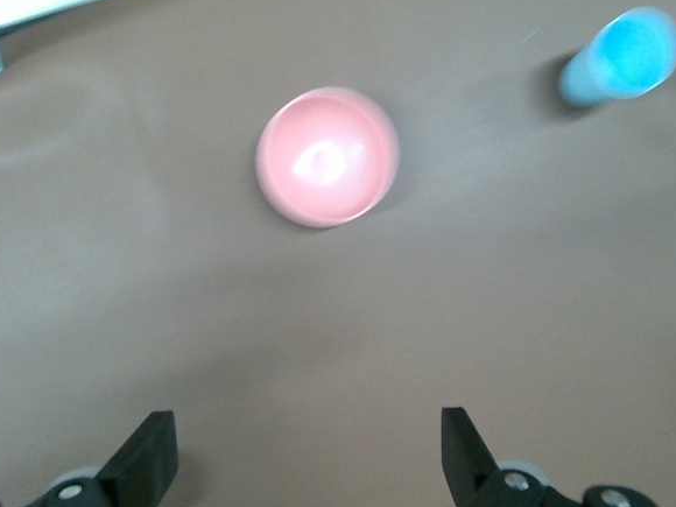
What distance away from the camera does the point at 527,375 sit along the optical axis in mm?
534

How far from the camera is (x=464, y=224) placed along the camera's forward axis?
518mm

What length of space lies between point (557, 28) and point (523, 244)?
24.5cm

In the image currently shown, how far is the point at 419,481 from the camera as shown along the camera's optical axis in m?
0.545

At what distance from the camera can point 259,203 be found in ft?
1.684

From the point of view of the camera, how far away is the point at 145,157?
50.8 centimetres

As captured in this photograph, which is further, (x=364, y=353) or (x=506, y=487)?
(x=364, y=353)

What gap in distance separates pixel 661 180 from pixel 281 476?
56.8cm

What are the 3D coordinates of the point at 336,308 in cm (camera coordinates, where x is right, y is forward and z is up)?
(-0.2, 52.5, -6.3)

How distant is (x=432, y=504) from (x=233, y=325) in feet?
1.068

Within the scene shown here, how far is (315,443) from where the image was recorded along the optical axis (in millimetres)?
540

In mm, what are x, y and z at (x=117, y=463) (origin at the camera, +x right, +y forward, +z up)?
(-57, 116, -54)

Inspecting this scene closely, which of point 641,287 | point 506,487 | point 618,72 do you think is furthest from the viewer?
point 641,287

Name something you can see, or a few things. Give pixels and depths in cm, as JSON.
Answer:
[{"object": "pink bowl", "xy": [325, 155], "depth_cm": 49.4}]

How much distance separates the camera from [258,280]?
1.711ft

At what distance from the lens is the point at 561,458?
544mm

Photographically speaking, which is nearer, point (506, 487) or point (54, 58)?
point (506, 487)

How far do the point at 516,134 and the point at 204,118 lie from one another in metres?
0.354
